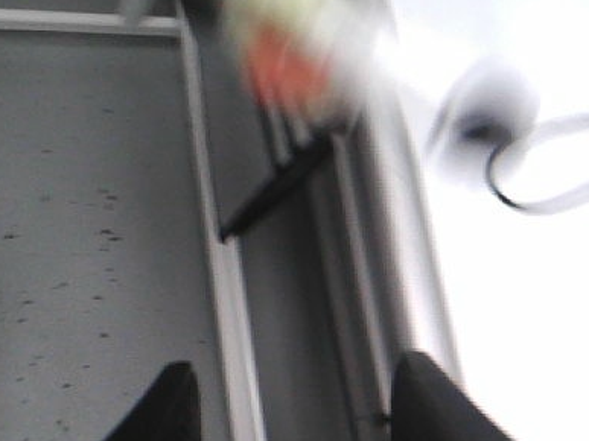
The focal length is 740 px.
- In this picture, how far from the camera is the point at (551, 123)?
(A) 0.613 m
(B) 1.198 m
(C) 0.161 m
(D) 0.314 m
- (D)
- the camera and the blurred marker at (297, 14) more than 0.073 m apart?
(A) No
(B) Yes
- (B)
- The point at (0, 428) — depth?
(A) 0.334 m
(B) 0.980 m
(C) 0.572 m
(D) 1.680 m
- (B)
